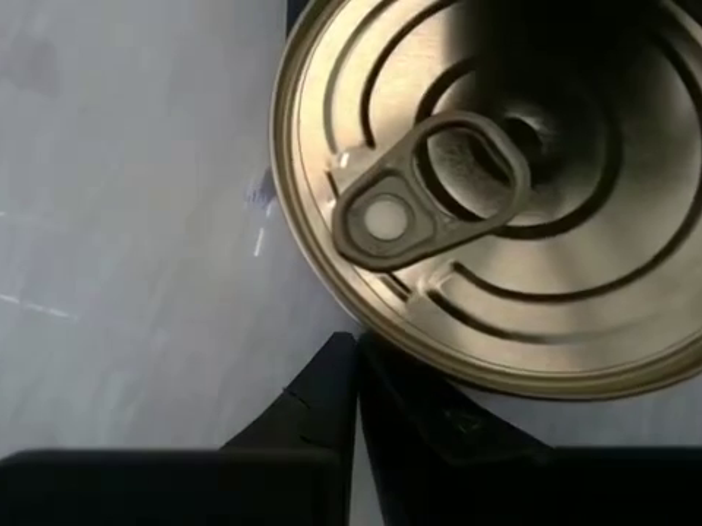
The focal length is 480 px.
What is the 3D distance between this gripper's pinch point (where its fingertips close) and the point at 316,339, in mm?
11

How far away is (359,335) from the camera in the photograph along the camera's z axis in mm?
112

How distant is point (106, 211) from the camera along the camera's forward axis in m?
0.118

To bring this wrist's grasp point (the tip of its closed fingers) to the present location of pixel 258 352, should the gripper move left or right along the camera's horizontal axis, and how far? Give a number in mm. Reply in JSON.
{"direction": "left", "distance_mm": 24}

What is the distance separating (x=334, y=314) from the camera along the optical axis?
11.4cm

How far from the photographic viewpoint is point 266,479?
0.034 m

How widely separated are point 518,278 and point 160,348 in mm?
82

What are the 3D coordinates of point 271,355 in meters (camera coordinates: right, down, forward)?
(-0.019, 0.022, 0.112)

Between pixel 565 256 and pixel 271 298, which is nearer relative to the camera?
pixel 565 256

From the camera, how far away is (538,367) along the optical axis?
88mm

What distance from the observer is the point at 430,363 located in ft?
0.289

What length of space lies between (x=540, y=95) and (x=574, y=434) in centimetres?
7.6

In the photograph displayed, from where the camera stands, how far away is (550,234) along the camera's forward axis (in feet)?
0.306

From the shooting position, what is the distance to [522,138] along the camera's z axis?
0.313 feet

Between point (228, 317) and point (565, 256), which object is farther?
point (228, 317)

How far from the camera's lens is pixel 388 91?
94 mm

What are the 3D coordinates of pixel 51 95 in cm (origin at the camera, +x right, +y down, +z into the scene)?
(-8.3, -4.6, 12.5)

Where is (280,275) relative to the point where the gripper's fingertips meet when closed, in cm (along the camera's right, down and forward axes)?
(-1.9, -1.7, 0.6)

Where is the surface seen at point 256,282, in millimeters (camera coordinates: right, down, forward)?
(-23, 5, 115)

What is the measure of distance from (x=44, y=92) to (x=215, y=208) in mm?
61

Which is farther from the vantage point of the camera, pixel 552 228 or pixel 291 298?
pixel 291 298

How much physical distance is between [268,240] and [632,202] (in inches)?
3.05

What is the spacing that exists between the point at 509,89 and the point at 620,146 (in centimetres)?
2.3

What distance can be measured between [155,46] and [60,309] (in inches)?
3.00

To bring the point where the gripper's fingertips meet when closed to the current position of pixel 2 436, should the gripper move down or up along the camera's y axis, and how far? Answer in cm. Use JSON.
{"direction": "down", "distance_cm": 2.1}
